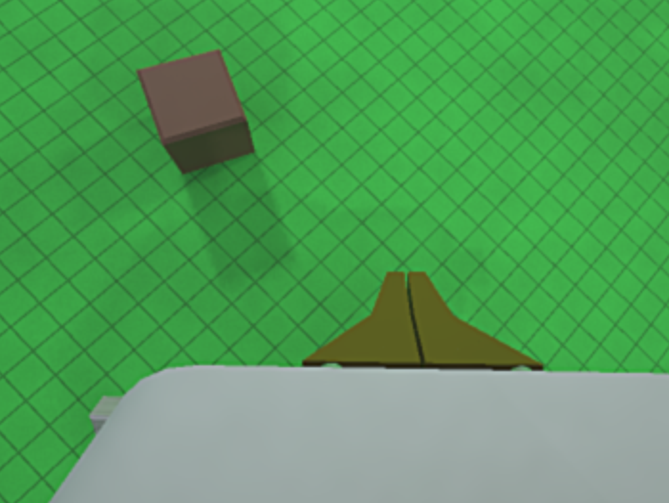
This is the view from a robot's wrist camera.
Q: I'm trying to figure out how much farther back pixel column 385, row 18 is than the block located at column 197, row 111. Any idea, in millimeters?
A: 45
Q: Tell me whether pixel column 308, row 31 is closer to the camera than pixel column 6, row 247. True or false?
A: false
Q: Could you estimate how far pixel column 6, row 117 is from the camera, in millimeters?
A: 180
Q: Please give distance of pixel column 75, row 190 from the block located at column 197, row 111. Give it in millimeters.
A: 59
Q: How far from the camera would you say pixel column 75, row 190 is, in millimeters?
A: 176
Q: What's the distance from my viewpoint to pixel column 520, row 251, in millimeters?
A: 182
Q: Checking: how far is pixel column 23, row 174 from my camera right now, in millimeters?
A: 176
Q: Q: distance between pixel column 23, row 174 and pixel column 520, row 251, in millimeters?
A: 191
